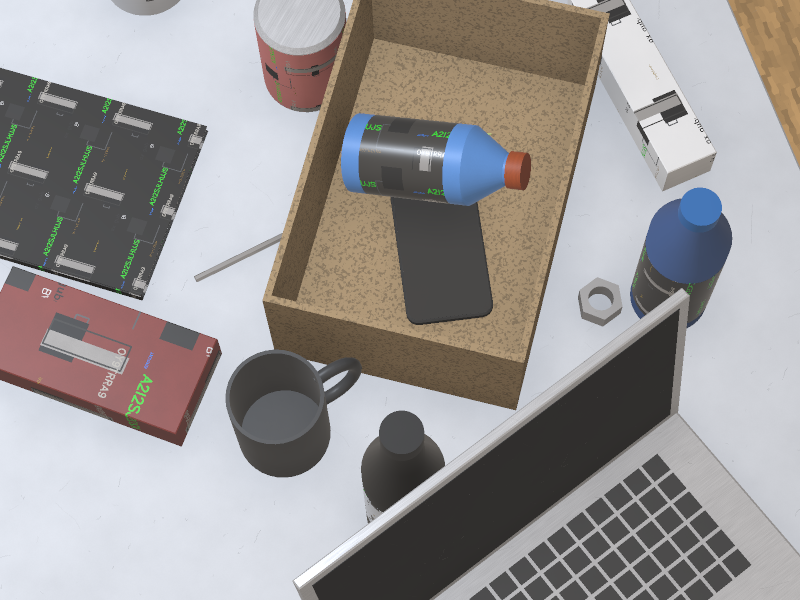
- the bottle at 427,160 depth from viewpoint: 141 cm.
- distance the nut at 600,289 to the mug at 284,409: 27 cm.
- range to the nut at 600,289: 145 cm.
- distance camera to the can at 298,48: 142 cm.
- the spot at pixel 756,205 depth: 148 cm.
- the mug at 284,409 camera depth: 142 cm.
